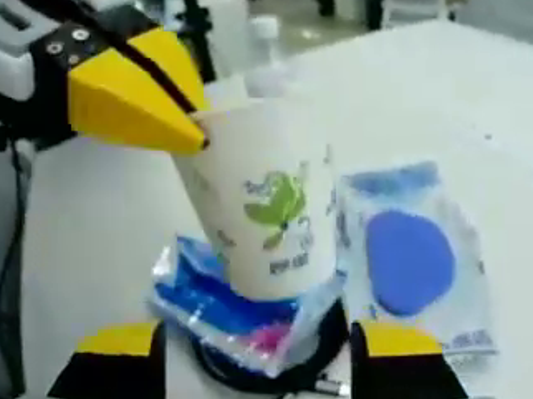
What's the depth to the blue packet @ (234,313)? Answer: 236 millimeters.
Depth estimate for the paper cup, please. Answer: 130 millimeters.
